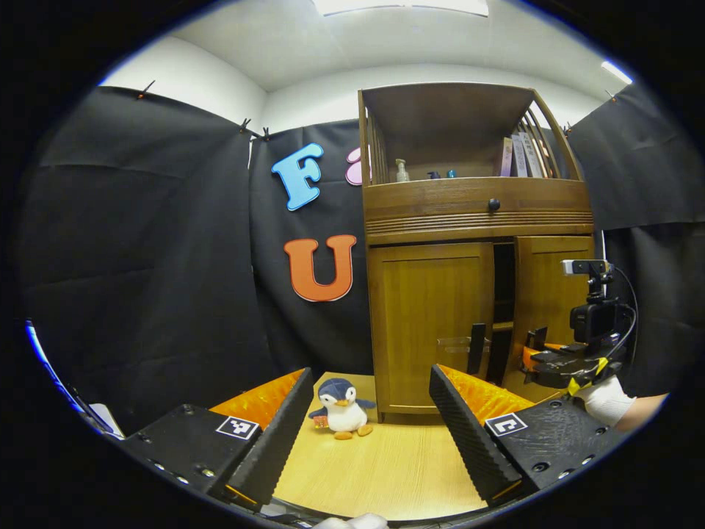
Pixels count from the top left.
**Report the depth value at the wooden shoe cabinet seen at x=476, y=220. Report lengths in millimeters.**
399 millimeters

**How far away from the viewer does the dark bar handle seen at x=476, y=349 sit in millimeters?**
392 millimeters

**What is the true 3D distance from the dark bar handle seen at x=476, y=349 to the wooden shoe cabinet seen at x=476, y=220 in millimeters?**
290 millimeters

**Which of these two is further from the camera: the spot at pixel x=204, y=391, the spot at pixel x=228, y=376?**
the spot at pixel x=228, y=376

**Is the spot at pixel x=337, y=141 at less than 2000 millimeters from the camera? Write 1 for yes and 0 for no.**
1

